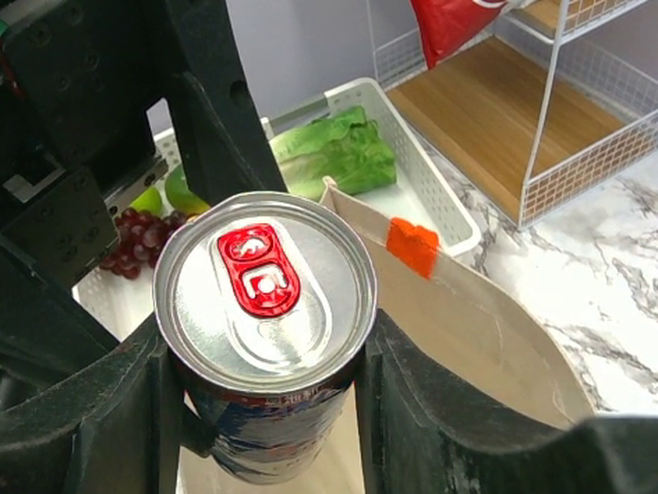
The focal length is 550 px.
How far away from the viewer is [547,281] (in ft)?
1.934

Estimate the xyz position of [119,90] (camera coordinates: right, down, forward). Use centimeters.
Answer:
(-6.2, -4.6, 15.8)

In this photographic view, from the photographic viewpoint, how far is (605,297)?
1.862ft

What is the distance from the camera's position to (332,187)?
37.8 centimetres

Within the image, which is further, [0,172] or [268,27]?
[268,27]

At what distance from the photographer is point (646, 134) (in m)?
0.625

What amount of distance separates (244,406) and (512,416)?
0.195ft

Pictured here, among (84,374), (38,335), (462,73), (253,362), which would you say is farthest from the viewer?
(462,73)

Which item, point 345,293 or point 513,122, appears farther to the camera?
point 513,122

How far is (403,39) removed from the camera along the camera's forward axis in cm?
83.7

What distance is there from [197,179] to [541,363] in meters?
0.218

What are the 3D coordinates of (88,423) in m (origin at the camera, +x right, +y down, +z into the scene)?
(-0.032, 0.024, 0.071)

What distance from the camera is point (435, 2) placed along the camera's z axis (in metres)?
0.415

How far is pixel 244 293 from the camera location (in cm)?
12.3

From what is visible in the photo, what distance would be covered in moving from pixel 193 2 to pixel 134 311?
0.578m

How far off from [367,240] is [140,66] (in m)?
0.243

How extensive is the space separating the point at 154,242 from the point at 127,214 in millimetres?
55

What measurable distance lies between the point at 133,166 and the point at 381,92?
52.4cm

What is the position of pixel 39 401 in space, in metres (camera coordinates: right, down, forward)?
(-0.045, 0.024, 0.082)

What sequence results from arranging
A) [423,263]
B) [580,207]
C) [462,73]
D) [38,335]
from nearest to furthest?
[38,335] < [423,263] < [580,207] < [462,73]

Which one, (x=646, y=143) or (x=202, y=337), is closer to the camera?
(x=202, y=337)

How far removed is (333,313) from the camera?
4.80 inches

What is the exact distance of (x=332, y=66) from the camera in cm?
81.7
